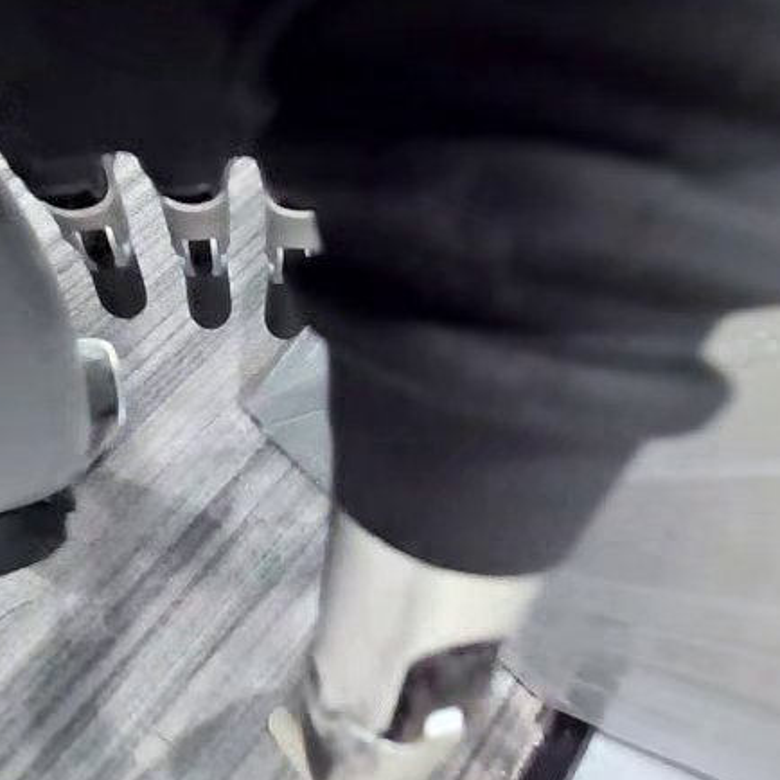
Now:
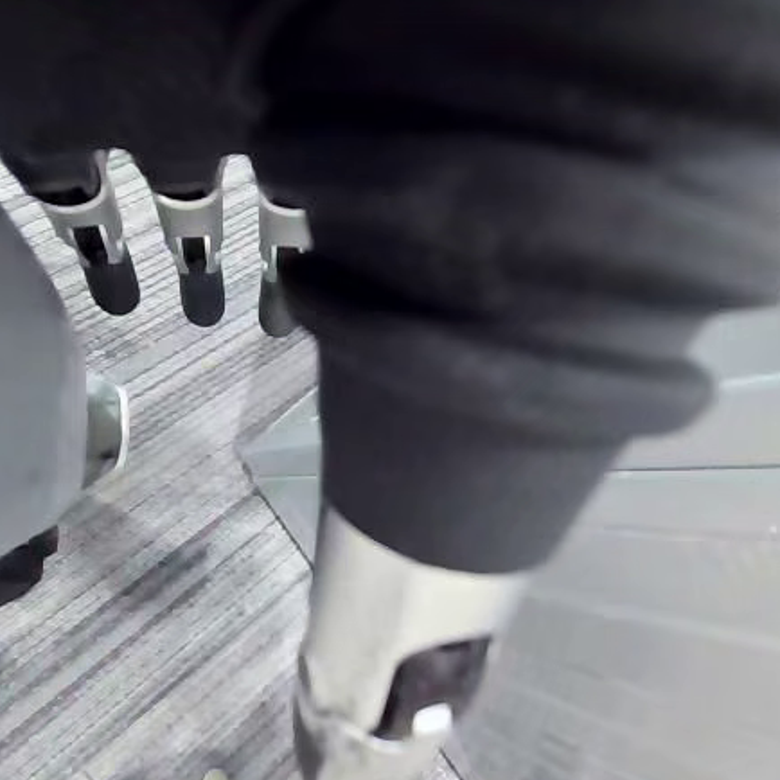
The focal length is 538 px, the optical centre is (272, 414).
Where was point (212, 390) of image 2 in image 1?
[207, 350]
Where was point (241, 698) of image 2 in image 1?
[291, 639]
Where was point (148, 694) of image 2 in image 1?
[201, 650]
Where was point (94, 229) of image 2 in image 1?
on the gripper
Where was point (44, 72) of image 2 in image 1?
on the gripper
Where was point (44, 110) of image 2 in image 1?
on the gripper
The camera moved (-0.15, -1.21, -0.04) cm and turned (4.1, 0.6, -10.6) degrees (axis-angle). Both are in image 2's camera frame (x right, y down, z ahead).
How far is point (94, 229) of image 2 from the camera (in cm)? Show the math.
Same point in image 1: it moves with the camera, so can't triangulate
Depth ≈ 13.6 cm
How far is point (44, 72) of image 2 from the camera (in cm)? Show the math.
Same point in image 1: it moves with the camera, so can't triangulate
Depth ≈ 6.1 cm
